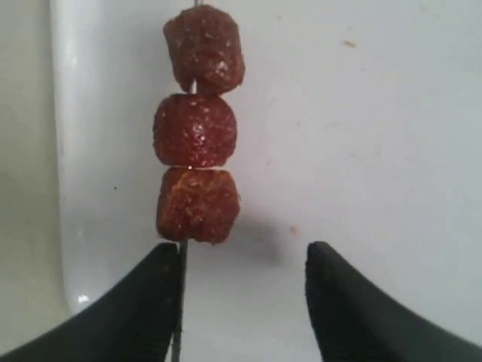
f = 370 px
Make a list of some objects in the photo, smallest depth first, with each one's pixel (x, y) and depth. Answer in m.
1. red meat chunk: [203, 41], 0.101 m
2. red meat chunk: [197, 130], 0.103 m
3. red meat chunk: [199, 205], 0.105 m
4. white cutting board: [360, 123], 0.121 m

